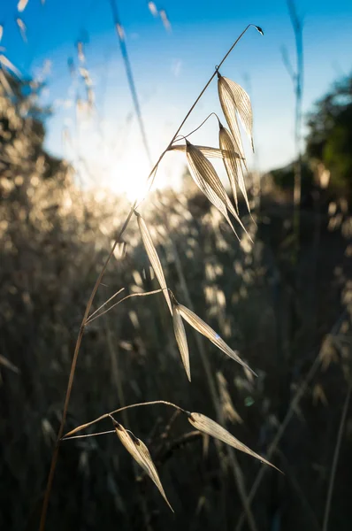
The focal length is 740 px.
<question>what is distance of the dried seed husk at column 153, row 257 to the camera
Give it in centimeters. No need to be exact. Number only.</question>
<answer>16</answer>
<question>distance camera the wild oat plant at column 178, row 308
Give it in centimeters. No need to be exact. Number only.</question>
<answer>17</answer>
